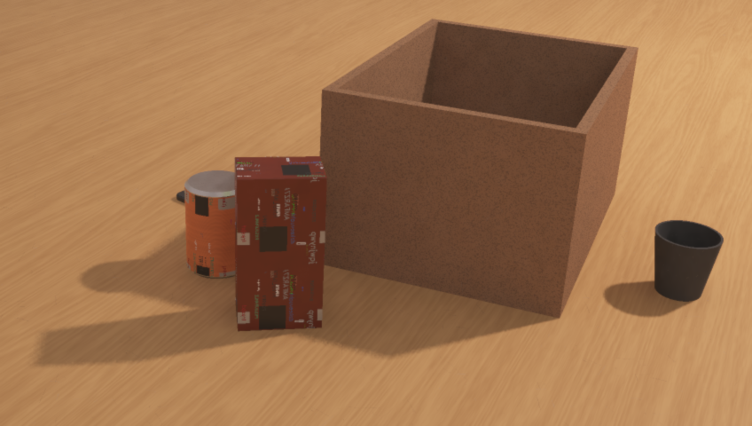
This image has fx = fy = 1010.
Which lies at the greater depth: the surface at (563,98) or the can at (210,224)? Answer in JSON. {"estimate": "surface at (563,98)"}
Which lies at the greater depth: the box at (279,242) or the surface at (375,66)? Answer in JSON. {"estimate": "surface at (375,66)"}
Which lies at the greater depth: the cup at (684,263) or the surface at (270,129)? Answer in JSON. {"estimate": "surface at (270,129)"}
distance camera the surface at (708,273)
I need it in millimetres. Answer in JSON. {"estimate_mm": 1175}
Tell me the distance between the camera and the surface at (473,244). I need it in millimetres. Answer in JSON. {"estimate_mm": 1138}
